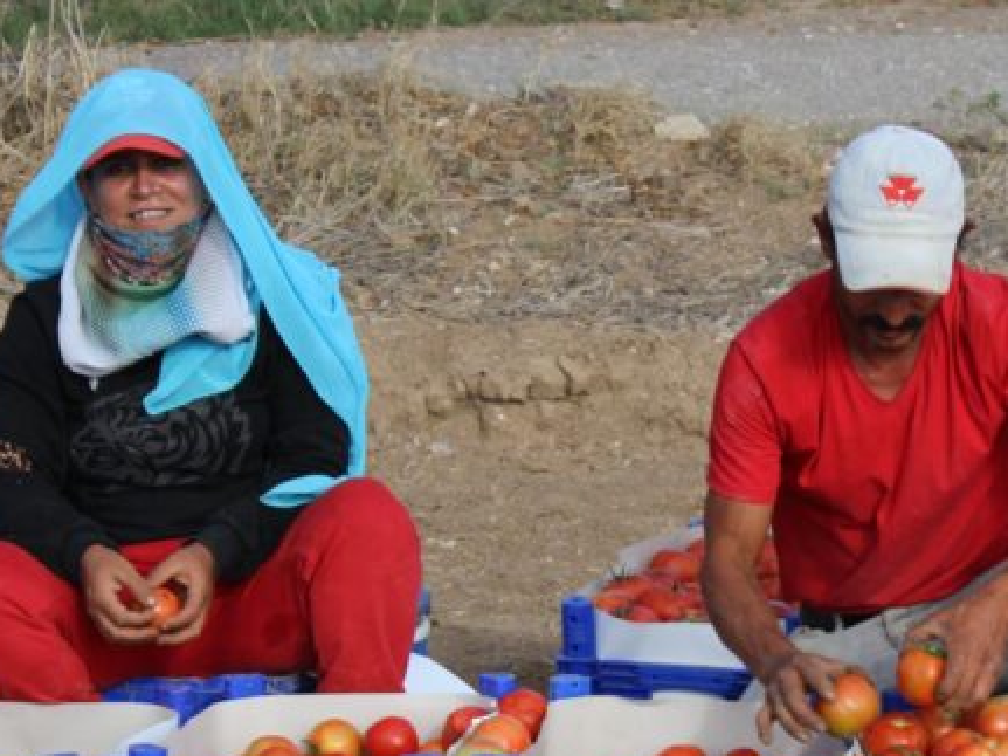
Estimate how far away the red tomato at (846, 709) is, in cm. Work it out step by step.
Edge pixels: (848, 671), (848, 738)
Real size ~ 10.6 cm
Apparent size = 738 - 671 = 67 px
Focal length ~ 5540 px
Depth = focal length * real size / apparent size = 5540 * 10.6 / 67 = 876.5 cm
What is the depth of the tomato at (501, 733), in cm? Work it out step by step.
Edge pixels: (474, 727), (532, 743)
Real size ~ 9.5 cm
Apparent size = sqrt((532 - 474)**2 + (743 - 727)**2) = 60 px
Depth = focal length * real size / apparent size = 5540 * 9.5 / 60 = 877.2 cm
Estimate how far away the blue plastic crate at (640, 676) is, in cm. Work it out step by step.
Edge pixels: (554, 674), (750, 684)
Real size ~ 37.5 cm
Apparent size = sqrt((750 - 554)**2 + (684 - 674)**2) = 196 px
Depth = focal length * real size / apparent size = 5540 * 37.5 / 196 = 1059.9 cm
